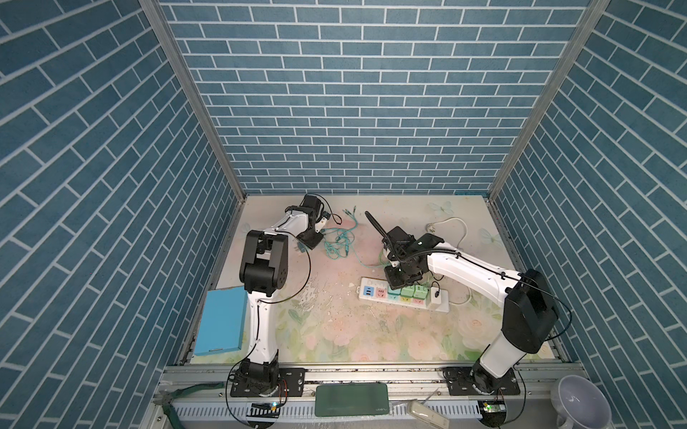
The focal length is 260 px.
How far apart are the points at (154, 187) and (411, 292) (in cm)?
82.5
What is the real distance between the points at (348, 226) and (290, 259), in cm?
27.5
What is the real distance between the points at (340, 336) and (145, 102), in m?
0.87
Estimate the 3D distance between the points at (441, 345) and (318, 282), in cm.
45.7
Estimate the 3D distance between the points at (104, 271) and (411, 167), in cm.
104.4
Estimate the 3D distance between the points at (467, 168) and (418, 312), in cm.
67.3
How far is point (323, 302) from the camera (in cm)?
90.6
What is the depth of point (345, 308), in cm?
89.9
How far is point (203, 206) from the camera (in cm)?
97.8
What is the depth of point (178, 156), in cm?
83.9
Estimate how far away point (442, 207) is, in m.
1.20
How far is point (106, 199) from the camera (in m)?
0.59
